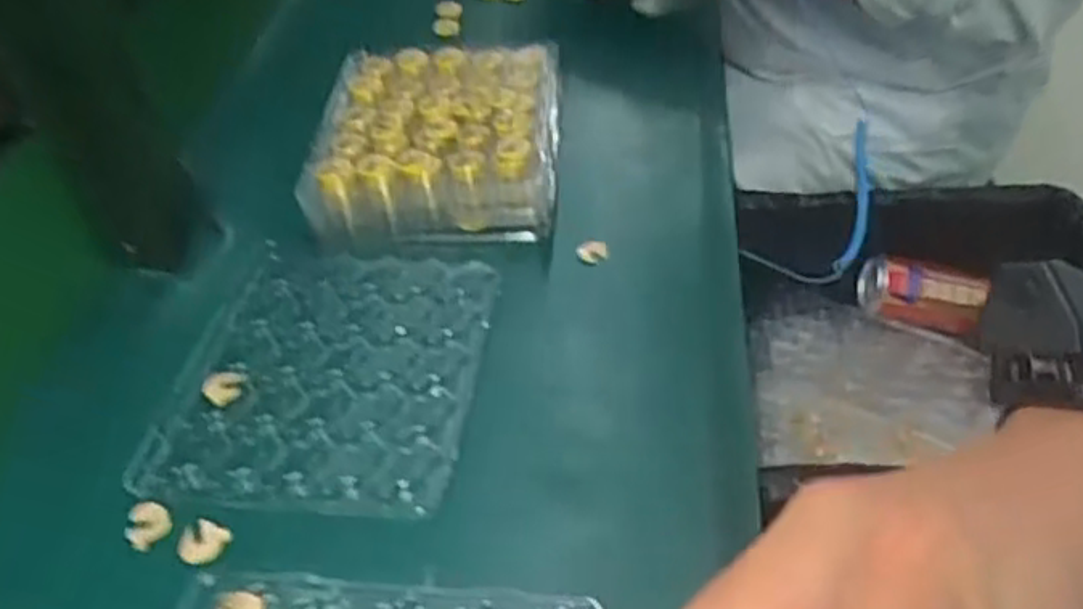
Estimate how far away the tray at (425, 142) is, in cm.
61.7
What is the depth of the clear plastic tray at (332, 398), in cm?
49.8
